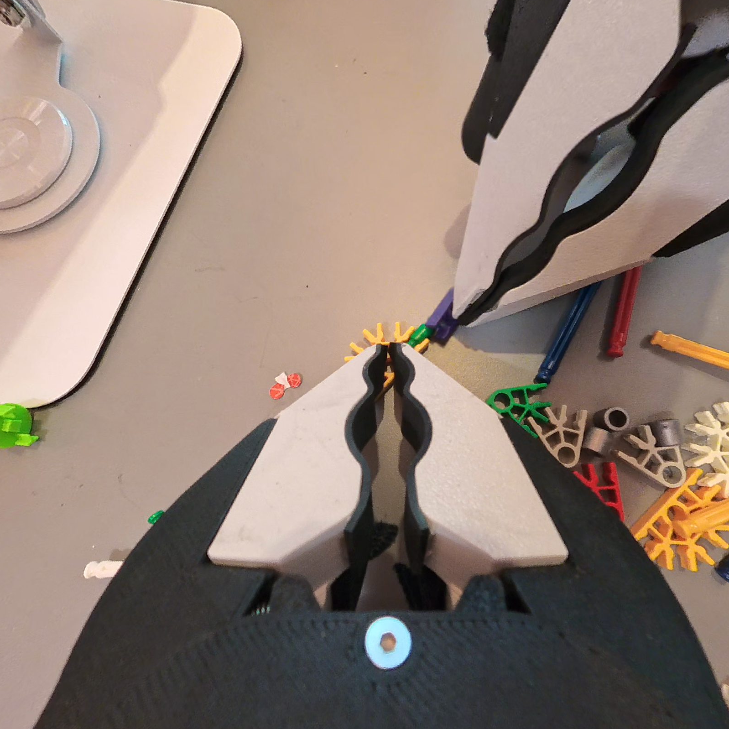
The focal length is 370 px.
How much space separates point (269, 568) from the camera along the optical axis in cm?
6.2

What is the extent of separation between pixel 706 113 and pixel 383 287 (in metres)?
0.112

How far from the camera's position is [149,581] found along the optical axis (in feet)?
0.199

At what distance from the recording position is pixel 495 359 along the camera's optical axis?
151mm

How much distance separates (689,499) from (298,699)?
151mm

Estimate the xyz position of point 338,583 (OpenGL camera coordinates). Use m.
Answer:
(-0.009, -0.084, -0.135)

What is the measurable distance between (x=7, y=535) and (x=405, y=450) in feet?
0.561

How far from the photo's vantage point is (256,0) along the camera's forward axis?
0.221 metres

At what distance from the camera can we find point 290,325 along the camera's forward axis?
168 millimetres

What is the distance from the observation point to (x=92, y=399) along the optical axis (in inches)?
6.81

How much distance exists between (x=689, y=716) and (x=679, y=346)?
0.446 feet

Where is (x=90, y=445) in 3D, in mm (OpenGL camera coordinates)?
(-118, -36, -167)

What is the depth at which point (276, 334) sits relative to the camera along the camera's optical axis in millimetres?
168

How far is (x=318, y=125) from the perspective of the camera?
0.194 m

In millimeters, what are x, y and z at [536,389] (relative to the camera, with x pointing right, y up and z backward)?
(69, -11, -142)

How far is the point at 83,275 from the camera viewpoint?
186mm

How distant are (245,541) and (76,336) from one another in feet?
0.531

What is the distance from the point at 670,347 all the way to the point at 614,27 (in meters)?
0.110
